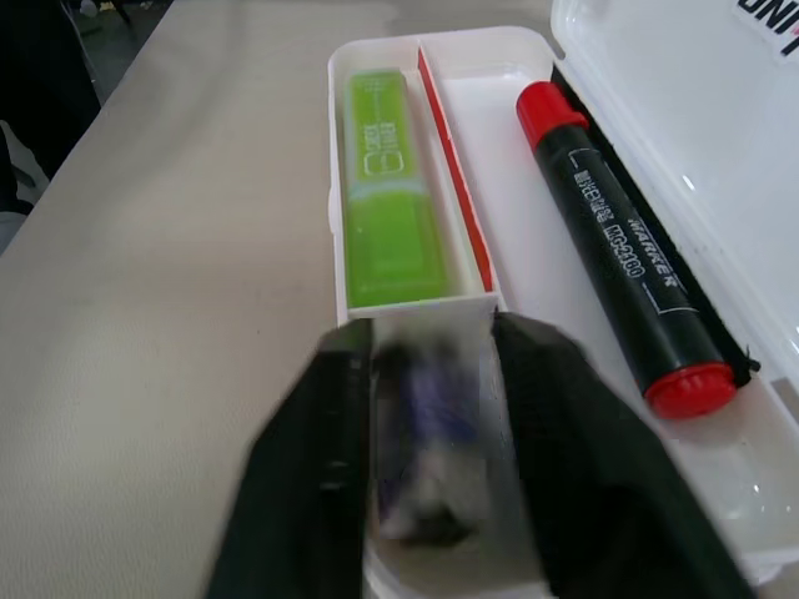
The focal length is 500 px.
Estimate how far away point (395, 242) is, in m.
0.122
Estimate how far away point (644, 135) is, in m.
0.140
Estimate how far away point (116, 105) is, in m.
0.212
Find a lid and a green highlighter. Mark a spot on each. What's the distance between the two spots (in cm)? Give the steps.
Lid: at (719, 156), depth ≈ 11.8 cm
Green highlighter: at (395, 261), depth ≈ 11.9 cm
Gap in the image plane ≈ 8.2 cm
Depth gap = 11.9 - 11.8 = 0.1 cm
Straight-line distance = √(gap in the image plane² + depth gap²) = √(8.2² + 0.1²) = 8.2 cm
